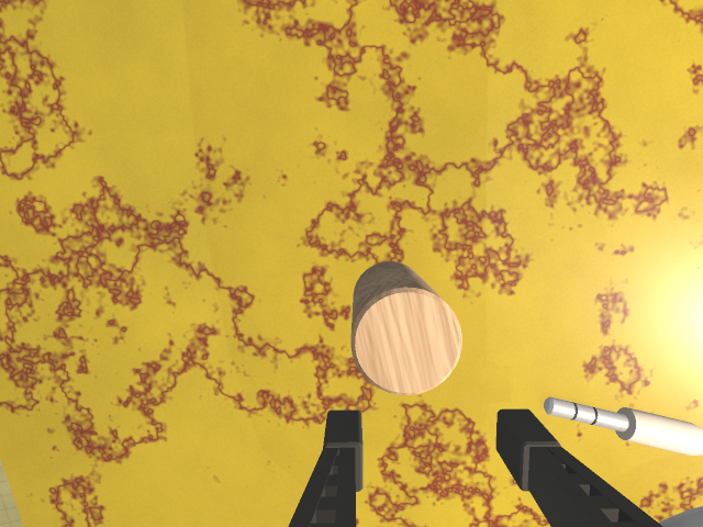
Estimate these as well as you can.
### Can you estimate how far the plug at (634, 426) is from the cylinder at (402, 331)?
111 mm

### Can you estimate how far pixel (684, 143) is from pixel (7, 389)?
270 mm

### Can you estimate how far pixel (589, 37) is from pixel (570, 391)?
128 mm

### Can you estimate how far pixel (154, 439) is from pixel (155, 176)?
103 mm

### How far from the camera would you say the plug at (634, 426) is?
152 mm

